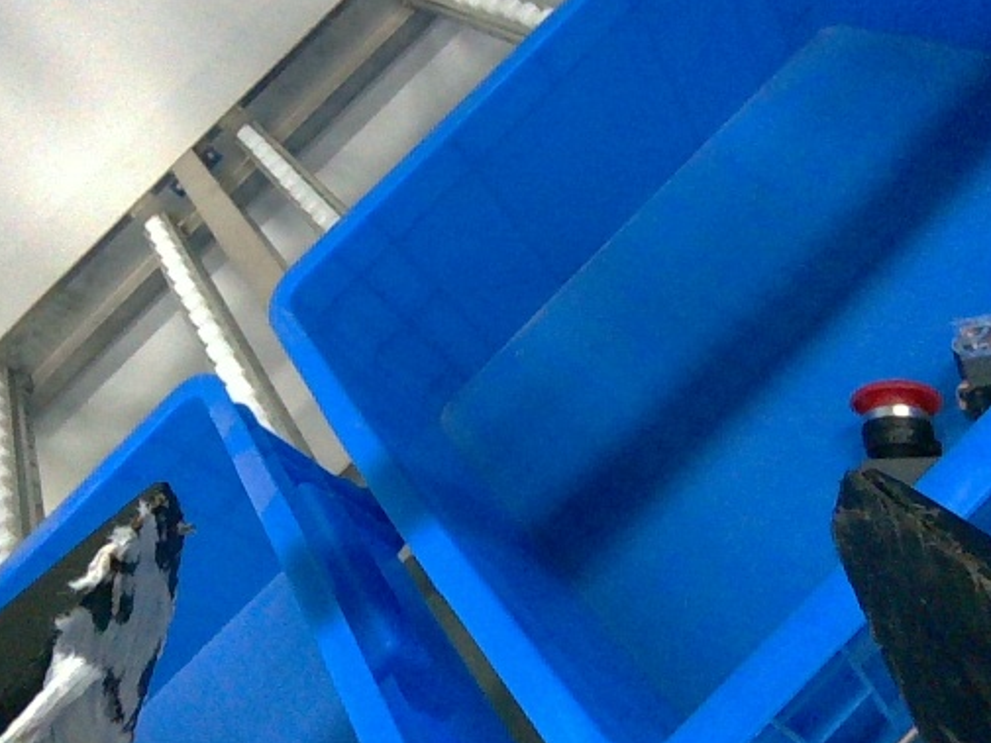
To be in line with the red cap at pixel [884, 393], the fingertips should slide 0.193m right.
In the gripper's forward direction, the gap from the tips to the red cap at pixel [884, 393] measures 0.221m.
